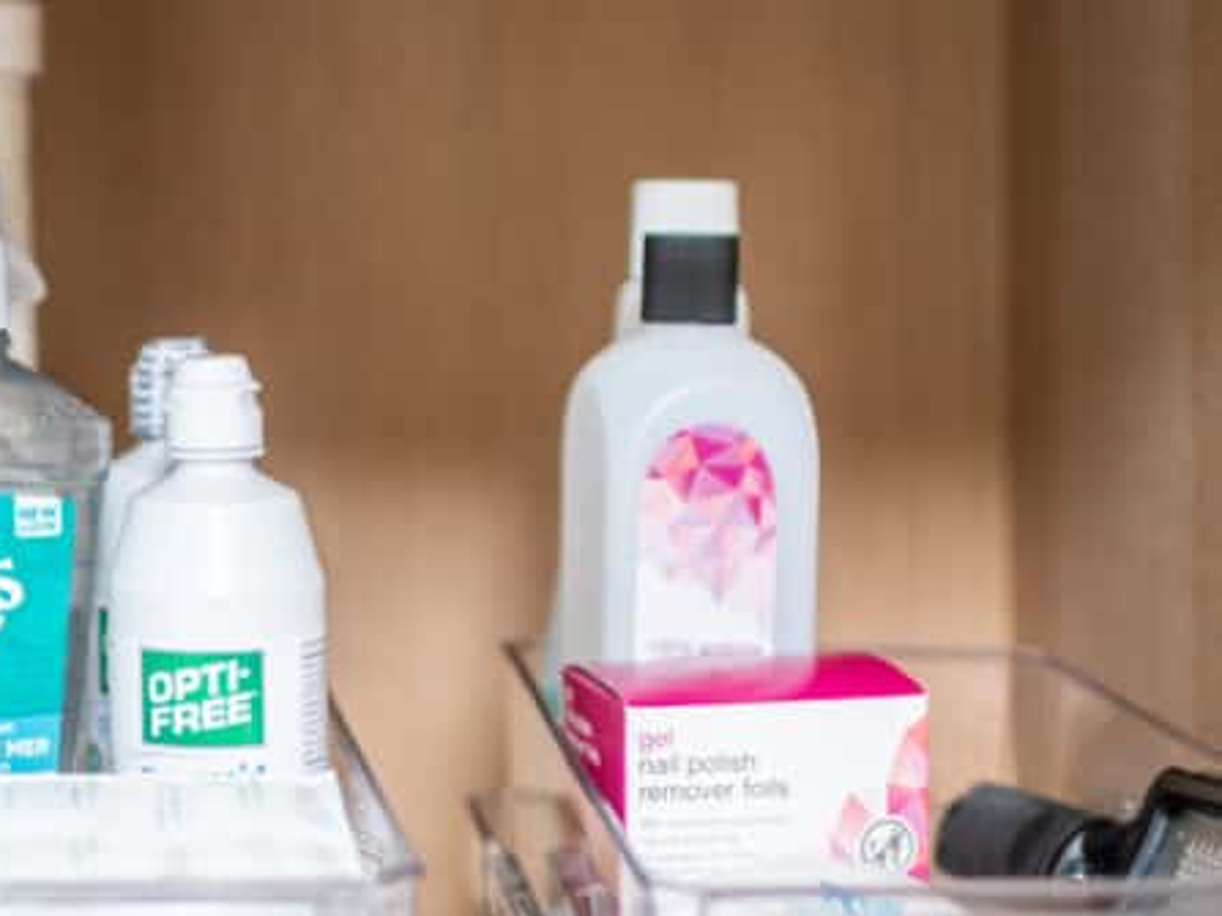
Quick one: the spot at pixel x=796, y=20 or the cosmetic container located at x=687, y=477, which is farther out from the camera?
The spot at pixel x=796, y=20
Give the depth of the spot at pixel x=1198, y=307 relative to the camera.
Approx. 1.52 m
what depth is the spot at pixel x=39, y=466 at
Approx. 1.40 m
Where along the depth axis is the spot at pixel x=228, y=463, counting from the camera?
Approx. 1.35 m
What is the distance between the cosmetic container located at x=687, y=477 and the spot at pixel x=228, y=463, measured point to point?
Approx. 0.17 m
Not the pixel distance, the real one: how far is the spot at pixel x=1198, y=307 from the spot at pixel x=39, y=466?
Approx. 0.40 m
